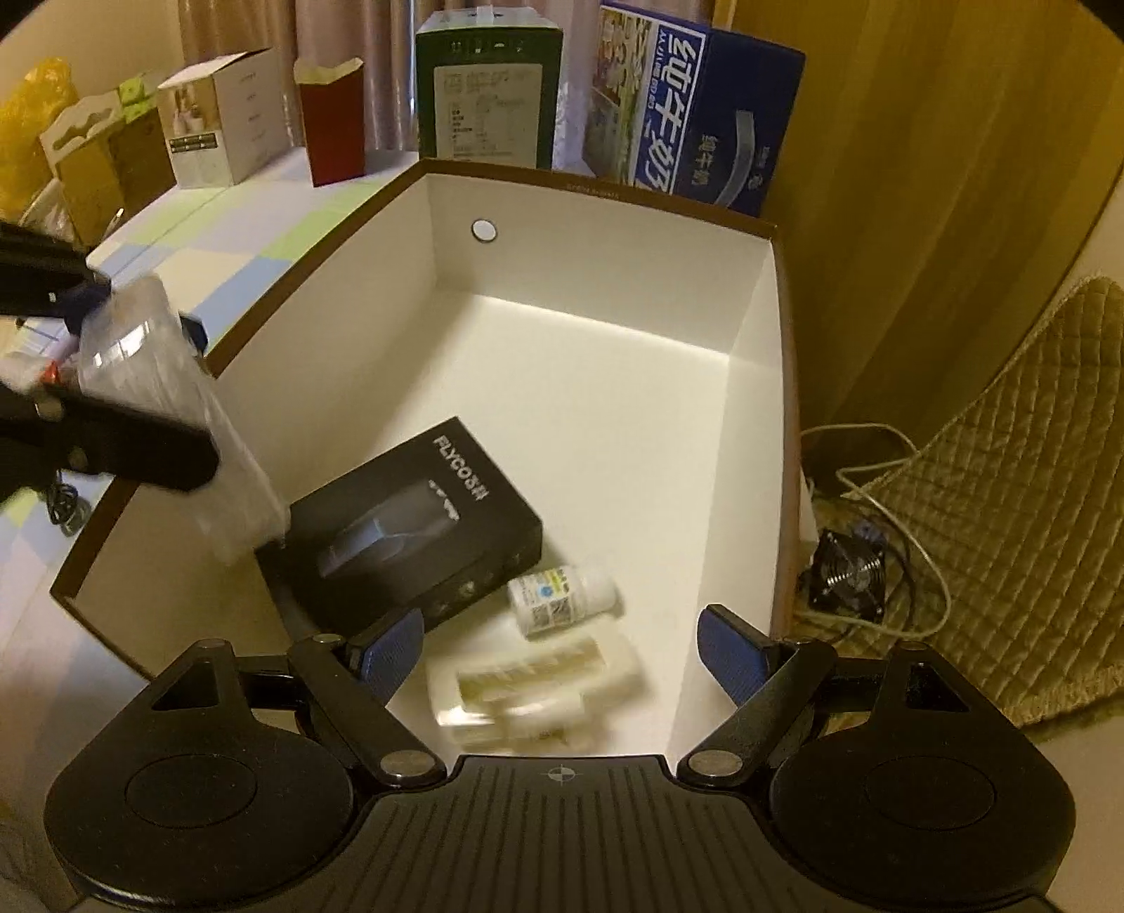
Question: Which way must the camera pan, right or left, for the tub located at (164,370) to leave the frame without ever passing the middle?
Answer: right

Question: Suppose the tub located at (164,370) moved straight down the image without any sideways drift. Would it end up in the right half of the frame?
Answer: no

